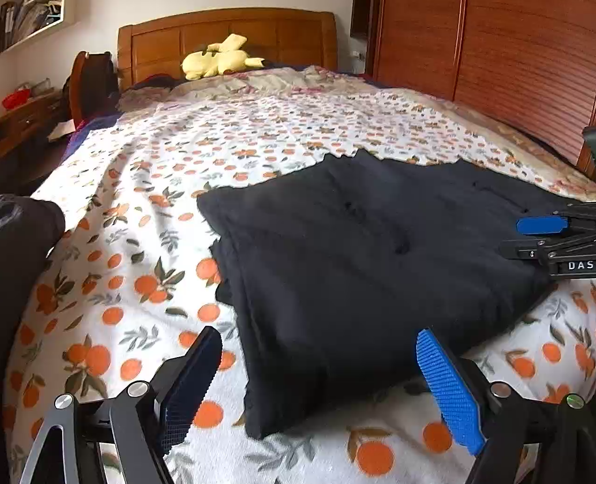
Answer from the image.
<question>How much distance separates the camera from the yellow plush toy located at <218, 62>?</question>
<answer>about 54.7 in</answer>
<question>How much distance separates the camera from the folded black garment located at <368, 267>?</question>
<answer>about 7.8 in</answer>
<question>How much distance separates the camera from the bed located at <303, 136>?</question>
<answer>about 24.2 in</answer>
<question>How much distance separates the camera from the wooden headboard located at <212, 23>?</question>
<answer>about 54.9 in</answer>
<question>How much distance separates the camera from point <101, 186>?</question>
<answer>about 15.2 in</answer>
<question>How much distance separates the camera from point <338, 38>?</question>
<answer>about 69.4 in</answer>
